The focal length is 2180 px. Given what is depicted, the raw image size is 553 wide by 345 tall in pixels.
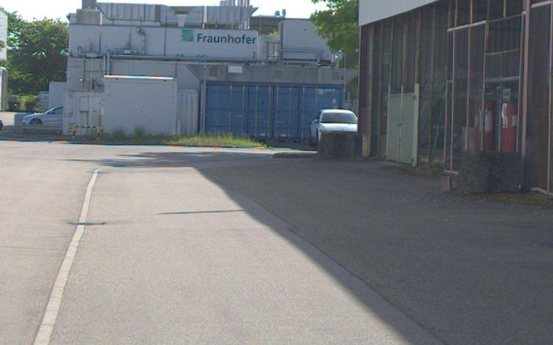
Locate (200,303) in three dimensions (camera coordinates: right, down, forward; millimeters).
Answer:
(-580, 1000, 16726)

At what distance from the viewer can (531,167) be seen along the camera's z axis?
37580 millimetres

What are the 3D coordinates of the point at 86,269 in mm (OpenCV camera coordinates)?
(-1793, 904, 20426)

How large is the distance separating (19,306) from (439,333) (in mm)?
3425

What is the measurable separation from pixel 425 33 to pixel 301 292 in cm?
3938

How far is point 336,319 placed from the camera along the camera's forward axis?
1555 cm

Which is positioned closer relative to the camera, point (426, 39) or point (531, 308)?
point (531, 308)

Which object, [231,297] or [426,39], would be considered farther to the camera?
[426,39]

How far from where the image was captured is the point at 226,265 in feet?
67.5

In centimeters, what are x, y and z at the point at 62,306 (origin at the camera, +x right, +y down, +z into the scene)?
(-163, 102, 1653)

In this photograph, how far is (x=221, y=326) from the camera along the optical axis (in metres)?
15.2

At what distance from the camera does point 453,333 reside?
48.1 ft

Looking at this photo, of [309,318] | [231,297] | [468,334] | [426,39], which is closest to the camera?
[468,334]

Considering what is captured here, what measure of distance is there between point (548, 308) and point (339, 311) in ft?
5.29

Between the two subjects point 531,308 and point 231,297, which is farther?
point 231,297

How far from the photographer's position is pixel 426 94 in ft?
183

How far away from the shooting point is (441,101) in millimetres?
54137

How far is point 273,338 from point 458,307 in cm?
254

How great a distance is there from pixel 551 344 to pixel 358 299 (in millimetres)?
3207

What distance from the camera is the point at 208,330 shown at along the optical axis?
1495 centimetres

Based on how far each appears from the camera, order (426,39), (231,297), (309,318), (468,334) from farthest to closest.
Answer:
1. (426,39)
2. (231,297)
3. (309,318)
4. (468,334)

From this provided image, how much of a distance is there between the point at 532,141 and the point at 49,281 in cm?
2583

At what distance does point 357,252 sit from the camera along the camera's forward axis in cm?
2229
